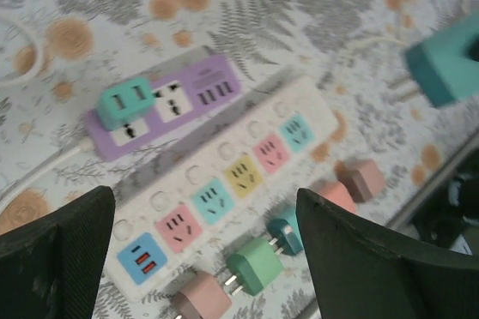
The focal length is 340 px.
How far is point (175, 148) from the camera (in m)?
0.351
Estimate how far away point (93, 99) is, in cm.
32.8
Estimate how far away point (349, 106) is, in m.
0.446
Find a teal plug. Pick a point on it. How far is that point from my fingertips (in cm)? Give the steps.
Where the fingertips would meet: pixel (203, 194), depth ≈ 14.9 cm
Teal plug: pixel (124, 103), depth ≈ 26.1 cm
Forward = object depth − fingertip depth = 26.1 − 14.9 = 11.2 cm
Right of the fingertips ≈ -6.0 cm
Down from the fingertips ≈ -5.6 cm
Straight-line distance = √(forward² + right² + down²) = √(11.2² + (-6.0)² + (-5.6)²) = 13.9 cm
